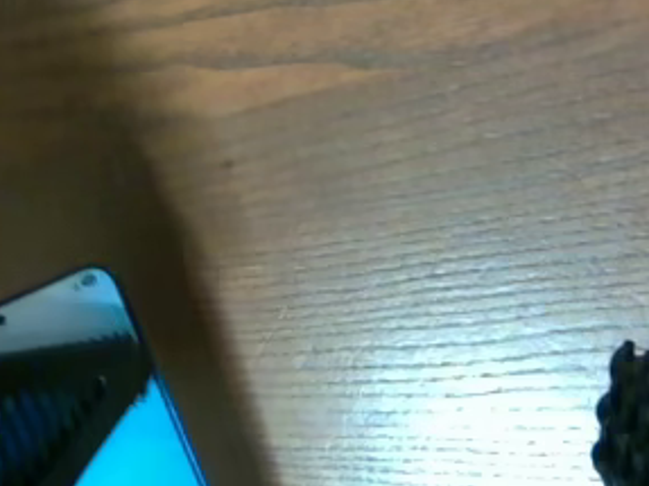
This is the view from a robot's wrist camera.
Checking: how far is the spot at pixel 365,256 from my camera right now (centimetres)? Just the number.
23.3
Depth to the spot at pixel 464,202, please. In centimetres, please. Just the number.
21.9
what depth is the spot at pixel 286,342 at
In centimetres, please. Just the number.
24.8
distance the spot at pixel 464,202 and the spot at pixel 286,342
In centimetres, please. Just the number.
7.5
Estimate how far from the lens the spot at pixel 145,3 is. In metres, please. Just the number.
0.241
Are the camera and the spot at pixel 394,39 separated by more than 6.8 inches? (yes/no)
yes
